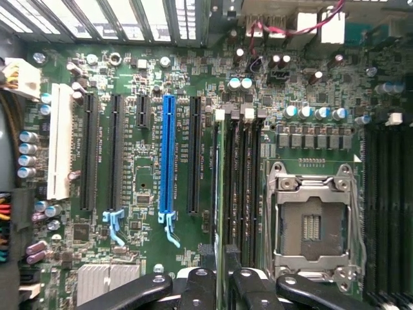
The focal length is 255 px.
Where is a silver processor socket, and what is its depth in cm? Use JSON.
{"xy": [312, 222], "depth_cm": 20.3}
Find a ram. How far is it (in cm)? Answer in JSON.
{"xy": [220, 193], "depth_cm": 19.0}
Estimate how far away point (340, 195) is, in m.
0.199
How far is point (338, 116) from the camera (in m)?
0.201
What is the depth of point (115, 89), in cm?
20.3
